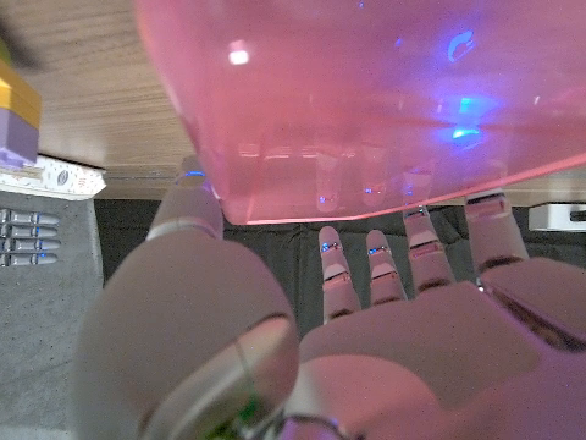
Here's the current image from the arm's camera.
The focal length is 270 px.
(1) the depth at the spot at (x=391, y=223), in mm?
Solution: Looks like 704 mm.
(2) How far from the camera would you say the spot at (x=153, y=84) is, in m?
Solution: The depth is 0.194 m.
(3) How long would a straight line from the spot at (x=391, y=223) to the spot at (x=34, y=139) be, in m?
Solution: Roughly 0.676 m in a straight line.
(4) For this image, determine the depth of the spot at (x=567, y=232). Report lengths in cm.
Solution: 57.5 cm from the camera.
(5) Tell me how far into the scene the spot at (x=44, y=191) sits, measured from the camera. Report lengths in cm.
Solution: Roughly 41.4 cm.
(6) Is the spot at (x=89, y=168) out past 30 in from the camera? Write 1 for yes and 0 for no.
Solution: 0
